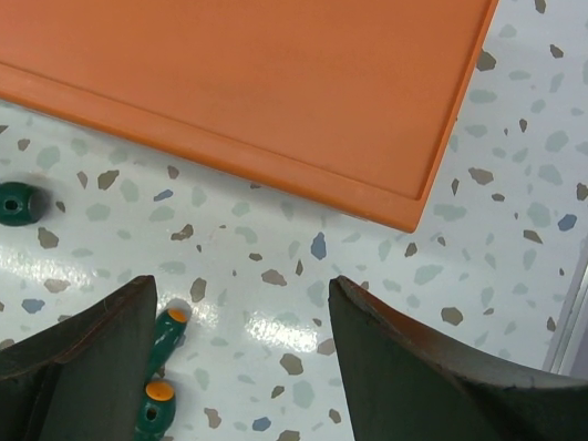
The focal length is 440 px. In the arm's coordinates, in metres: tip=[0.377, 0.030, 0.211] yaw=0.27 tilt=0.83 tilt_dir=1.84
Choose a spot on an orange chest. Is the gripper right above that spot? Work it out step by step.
Orange chest: pixel (224, 69)
Going straight down, the gripper lands at: (242, 241)
Error right in the image: about -0.008 m
Error up in the image: about 0.087 m
Image right, in the arm's axes = (cos(yaw), sin(yaw)) = (cos(0.27), sin(0.27)) = (0.964, 0.267)
Image up, in the arm's axes = (-sin(yaw), cos(yaw)) = (-0.267, 0.964)
Move = error right * image right + error up * image up = -0.008 * (0.964, 0.267) + 0.087 * (-0.267, 0.964) = (-0.031, 0.082) m
New position = tip + move = (0.377, 0.030) + (-0.031, 0.082) = (0.346, 0.112) m
Distance to move = sqrt((-0.031)^2 + 0.082^2) = 0.088 m
Lined up (within 0.02 m)? 0.088 >= 0.02, so no
